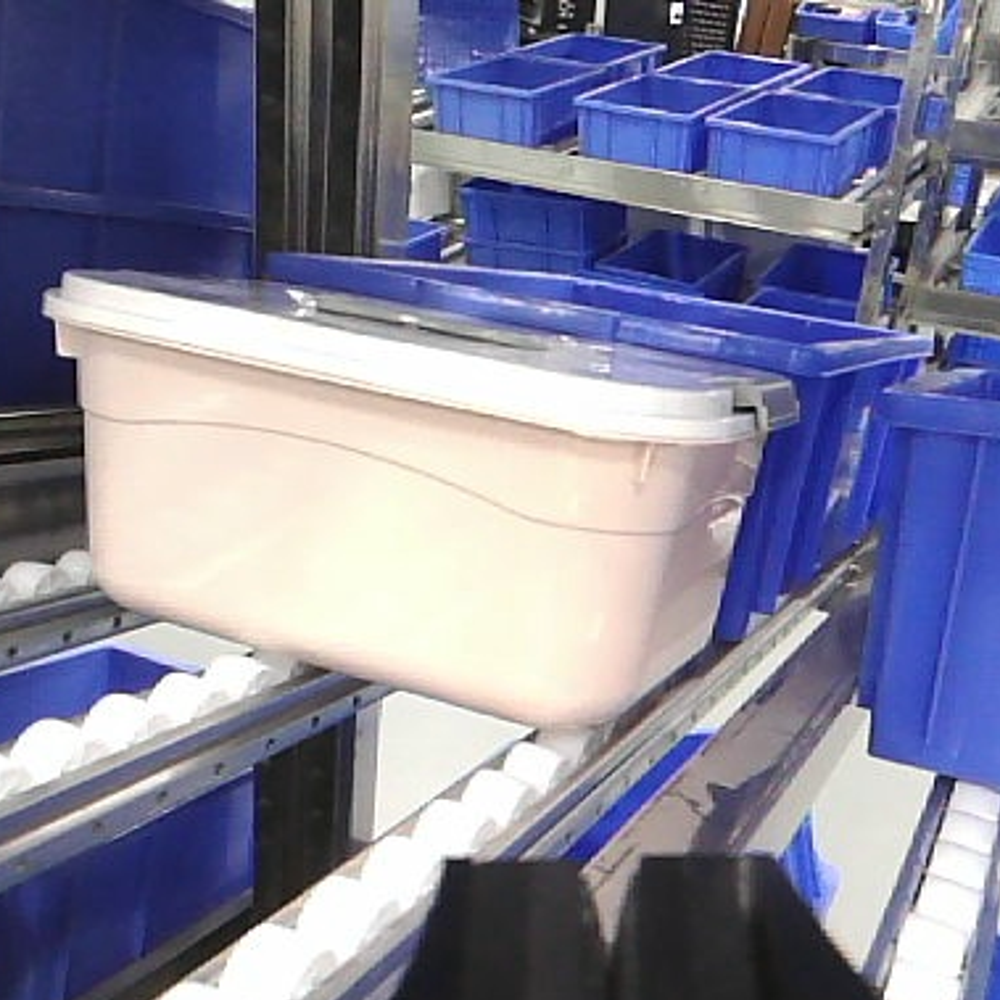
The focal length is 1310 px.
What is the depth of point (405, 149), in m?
0.888
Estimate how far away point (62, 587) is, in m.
0.661
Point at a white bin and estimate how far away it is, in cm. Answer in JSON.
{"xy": [449, 507], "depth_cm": 52.6}
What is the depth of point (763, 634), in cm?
66.8
